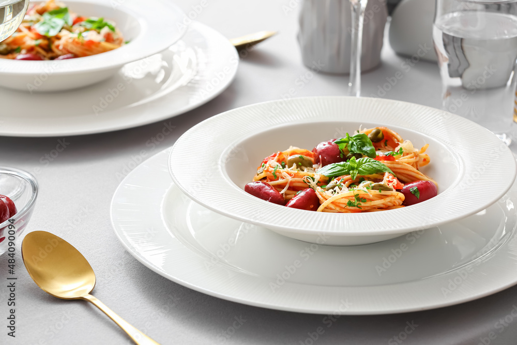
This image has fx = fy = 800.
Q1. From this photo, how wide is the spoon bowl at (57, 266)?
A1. 0.037 metres

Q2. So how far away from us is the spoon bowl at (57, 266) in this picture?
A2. 0.567 metres

